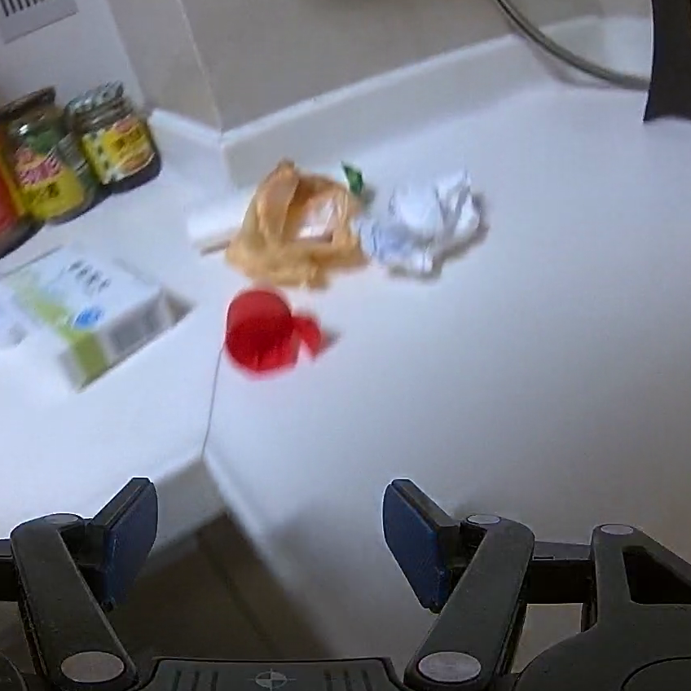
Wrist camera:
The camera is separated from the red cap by 28.5 cm.
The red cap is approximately 4.1 cm in width.
